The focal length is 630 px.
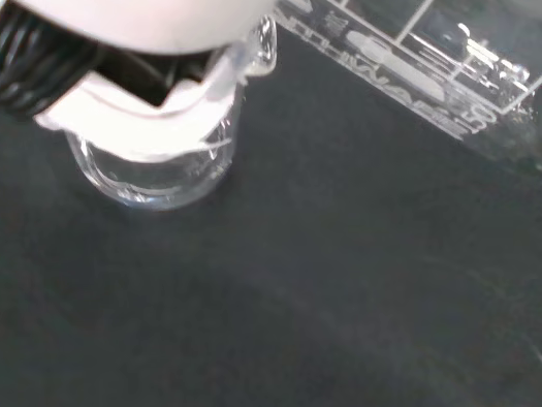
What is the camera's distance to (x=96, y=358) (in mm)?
228

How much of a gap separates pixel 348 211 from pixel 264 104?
0.196 ft

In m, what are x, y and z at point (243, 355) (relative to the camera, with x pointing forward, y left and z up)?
(0.235, 0.010, -0.057)

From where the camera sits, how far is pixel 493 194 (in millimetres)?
276

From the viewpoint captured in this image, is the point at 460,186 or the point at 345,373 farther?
the point at 460,186

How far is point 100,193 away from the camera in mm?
250

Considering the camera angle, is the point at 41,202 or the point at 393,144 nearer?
the point at 41,202

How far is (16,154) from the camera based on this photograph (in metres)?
0.251

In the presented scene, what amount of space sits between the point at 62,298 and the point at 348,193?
0.120 metres

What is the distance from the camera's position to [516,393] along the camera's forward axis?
0.244 m

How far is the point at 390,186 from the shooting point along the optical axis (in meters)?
0.270

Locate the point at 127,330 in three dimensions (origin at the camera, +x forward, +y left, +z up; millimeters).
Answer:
(233, 52, -46)

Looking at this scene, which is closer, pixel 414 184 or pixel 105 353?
pixel 105 353

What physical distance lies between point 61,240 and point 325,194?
10.6cm

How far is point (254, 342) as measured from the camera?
237 millimetres

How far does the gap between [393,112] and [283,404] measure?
0.447ft

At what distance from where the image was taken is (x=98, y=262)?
0.240 m

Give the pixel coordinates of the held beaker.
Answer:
[467, 48]
